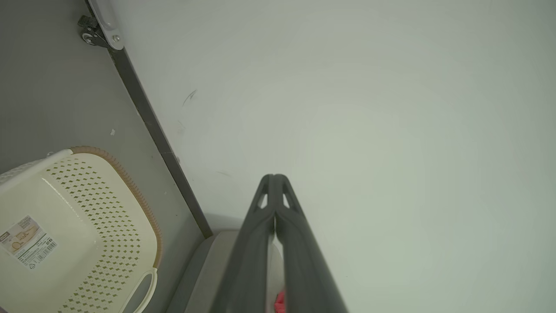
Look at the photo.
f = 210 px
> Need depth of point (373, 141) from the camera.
Looks like 58.3 centimeters.
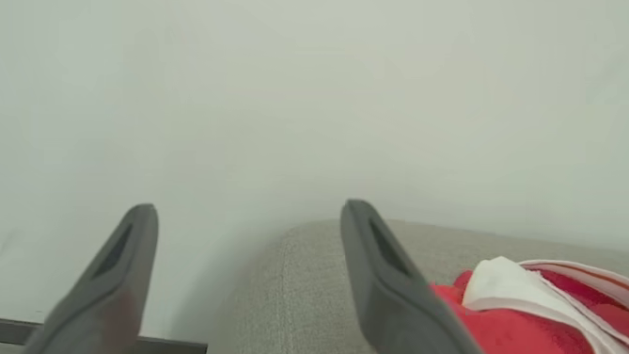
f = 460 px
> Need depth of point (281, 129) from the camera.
Looks like 40.6 centimeters.
